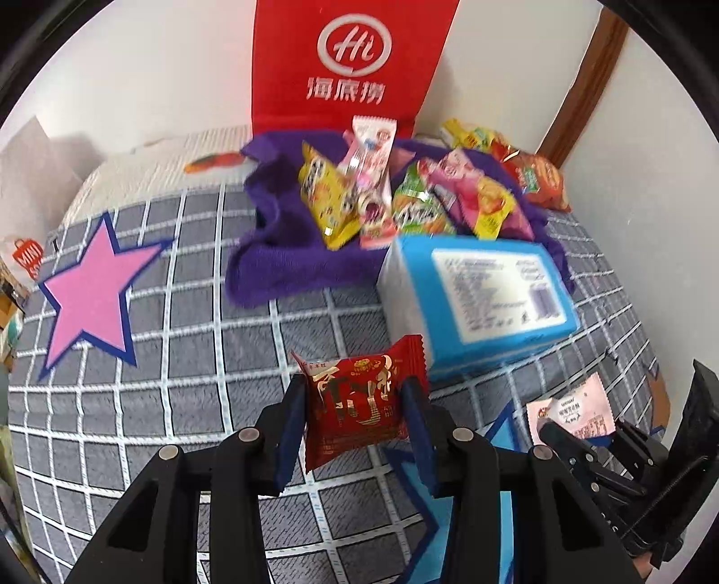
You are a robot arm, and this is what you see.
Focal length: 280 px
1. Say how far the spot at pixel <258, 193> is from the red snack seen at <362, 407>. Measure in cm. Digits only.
17.0
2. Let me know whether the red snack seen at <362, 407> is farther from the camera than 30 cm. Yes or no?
no
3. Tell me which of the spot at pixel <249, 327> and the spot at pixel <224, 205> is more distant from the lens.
spot at pixel <224, 205>
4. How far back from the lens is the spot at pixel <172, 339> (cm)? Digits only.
16.6
